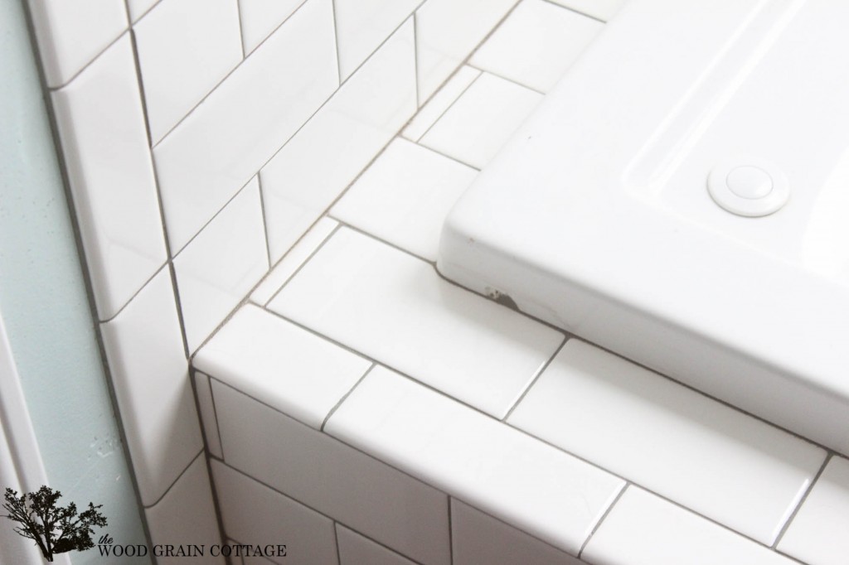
The z-distance from the camera to the glossy white tile surface @ <670, 438> is 93.8 cm.
In the real world, the longest dimension of the glossy white tile surface @ <670, 438> is about 14.5 cm.
